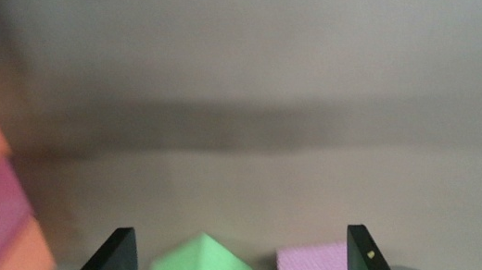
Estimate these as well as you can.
In the end effector's own frame, reaching the orange block located at (26, 264) takes a move of 17.0 cm left, 7.7 cm down and 9.8 cm forward.
